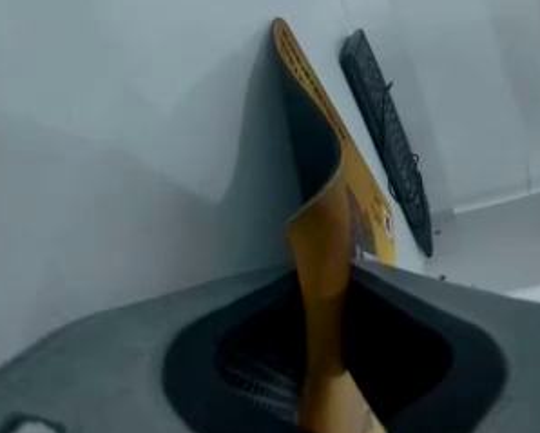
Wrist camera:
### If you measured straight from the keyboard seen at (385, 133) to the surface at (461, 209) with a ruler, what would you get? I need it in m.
0.402m

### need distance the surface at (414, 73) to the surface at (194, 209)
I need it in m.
0.518m

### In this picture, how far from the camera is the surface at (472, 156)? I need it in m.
0.484m

